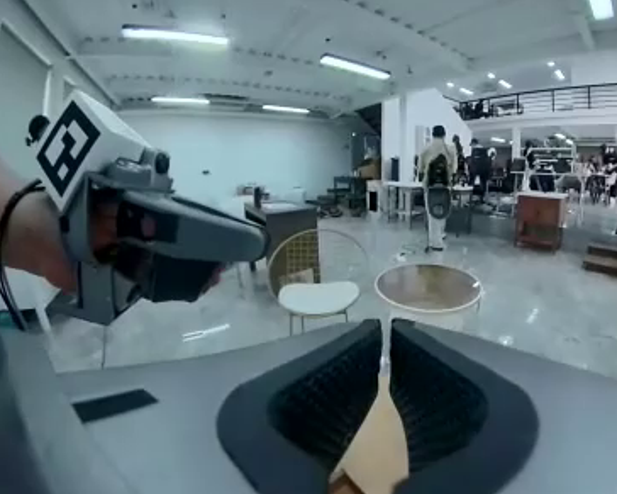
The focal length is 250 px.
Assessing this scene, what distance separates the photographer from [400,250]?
3.272 meters

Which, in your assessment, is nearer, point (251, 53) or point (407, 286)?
point (407, 286)

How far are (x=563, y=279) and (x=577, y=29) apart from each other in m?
3.090

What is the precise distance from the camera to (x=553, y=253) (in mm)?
2336

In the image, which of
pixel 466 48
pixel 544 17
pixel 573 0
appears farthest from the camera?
pixel 466 48

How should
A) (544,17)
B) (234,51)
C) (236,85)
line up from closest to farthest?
1. (544,17)
2. (234,51)
3. (236,85)

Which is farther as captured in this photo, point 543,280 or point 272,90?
point 272,90

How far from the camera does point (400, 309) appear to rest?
1.193 meters

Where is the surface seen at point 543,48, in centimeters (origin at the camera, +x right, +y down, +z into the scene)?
(294.6, -257.5, 171.7)

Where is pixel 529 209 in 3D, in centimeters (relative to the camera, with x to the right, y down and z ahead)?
(284.0, -37.3, 247.6)

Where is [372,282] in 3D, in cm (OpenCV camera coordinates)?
(60.6, 36.3, 249.0)

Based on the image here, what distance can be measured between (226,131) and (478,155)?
5306 millimetres

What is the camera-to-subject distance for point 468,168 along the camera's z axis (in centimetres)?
379.9

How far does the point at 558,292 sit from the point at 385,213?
363.1 cm

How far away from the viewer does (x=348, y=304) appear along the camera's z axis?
49.08 inches

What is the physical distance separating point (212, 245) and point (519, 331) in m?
1.986

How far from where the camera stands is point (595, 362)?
2.834 feet

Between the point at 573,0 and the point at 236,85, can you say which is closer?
the point at 573,0

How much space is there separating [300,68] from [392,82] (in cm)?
191.5

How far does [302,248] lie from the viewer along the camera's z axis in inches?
91.53

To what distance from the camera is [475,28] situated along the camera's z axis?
1.895 meters

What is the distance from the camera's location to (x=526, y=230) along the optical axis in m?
2.758

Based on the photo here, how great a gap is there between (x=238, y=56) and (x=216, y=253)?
4315 millimetres
